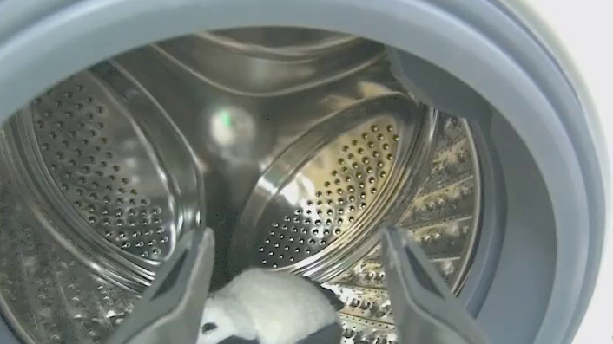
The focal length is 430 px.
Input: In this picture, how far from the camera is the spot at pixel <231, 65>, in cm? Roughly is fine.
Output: 48 cm.
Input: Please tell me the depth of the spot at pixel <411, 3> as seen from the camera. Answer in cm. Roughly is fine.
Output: 14 cm.
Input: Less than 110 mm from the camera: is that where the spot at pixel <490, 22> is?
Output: No.
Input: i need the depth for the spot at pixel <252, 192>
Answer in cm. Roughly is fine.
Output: 54 cm.
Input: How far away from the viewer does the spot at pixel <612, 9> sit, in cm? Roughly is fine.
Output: 16 cm.
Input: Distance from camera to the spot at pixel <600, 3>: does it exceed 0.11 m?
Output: Yes.
